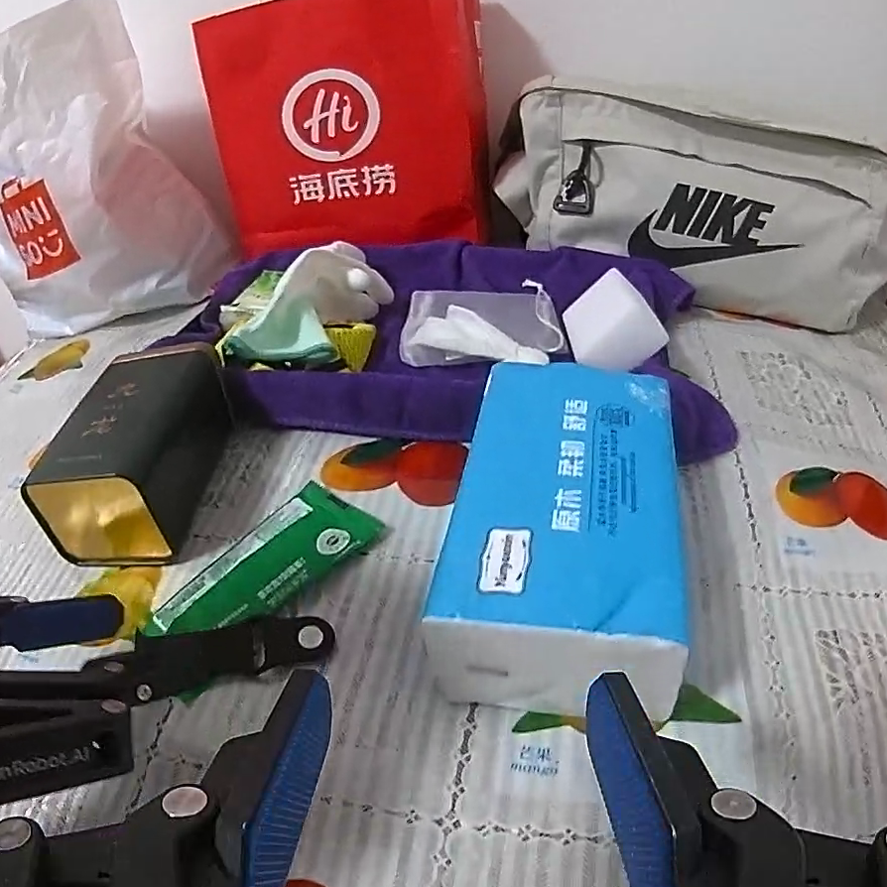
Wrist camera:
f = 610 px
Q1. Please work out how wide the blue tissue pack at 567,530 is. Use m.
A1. 0.085 metres.

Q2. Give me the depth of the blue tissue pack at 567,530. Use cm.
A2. 20.9 centimetres.

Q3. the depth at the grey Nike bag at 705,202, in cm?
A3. 39.4 centimetres.

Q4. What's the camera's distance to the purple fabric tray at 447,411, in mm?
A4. 327 millimetres.

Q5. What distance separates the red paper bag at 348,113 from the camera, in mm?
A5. 413 millimetres.

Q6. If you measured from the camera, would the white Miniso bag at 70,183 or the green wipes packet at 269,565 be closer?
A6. The green wipes packet.

